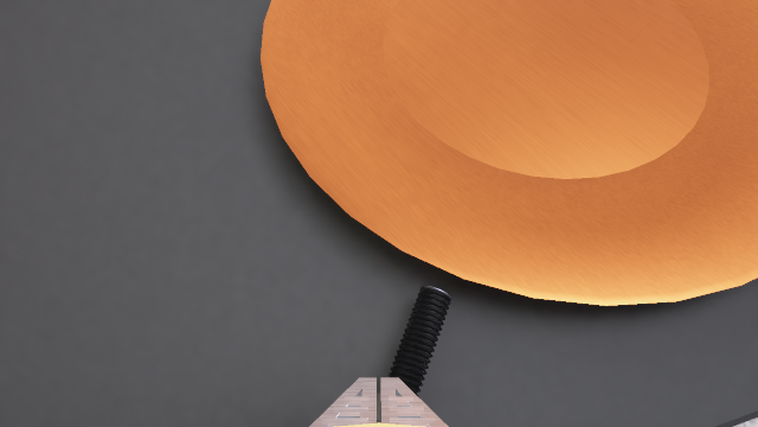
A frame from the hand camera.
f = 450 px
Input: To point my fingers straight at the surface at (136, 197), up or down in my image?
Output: Up
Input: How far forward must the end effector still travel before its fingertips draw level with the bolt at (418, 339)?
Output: 38 mm
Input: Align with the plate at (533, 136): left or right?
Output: Right
